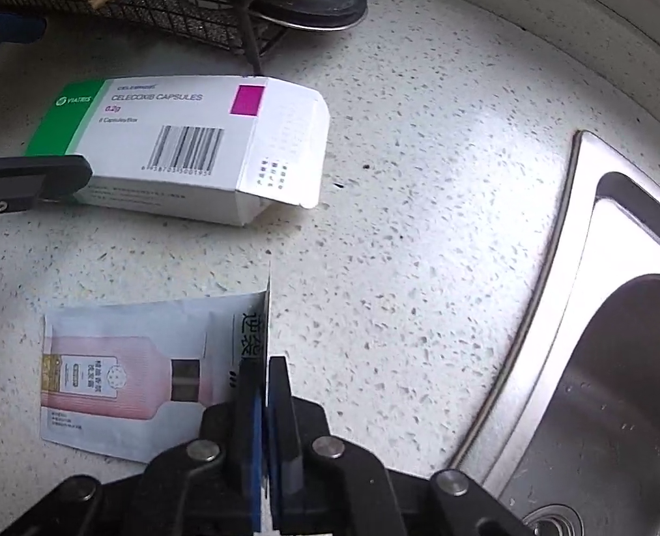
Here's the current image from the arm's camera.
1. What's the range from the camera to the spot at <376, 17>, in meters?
approximately 0.193 meters
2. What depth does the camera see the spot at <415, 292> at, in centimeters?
approximately 14.5 centimeters
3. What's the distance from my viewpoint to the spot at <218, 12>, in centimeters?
approximately 13.6 centimeters
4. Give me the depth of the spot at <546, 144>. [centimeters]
approximately 16.9 centimeters
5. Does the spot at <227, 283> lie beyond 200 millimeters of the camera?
no
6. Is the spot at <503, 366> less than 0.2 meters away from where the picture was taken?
yes
